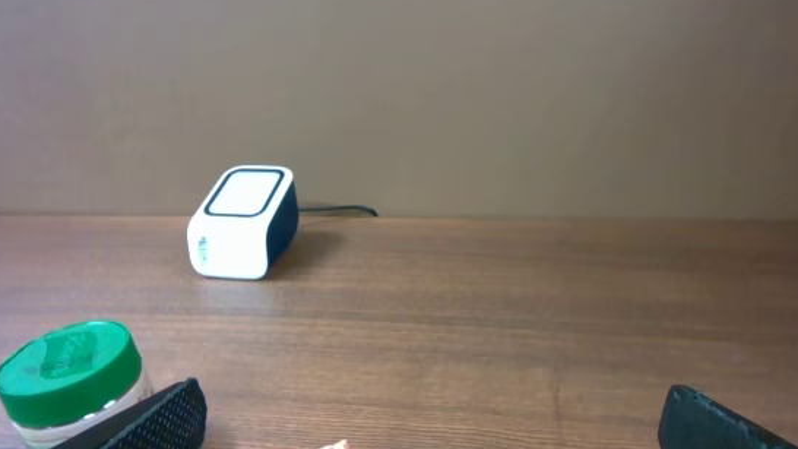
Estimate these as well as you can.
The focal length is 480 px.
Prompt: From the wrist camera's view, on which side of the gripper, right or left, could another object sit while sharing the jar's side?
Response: left

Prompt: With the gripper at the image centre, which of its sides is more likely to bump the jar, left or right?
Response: left

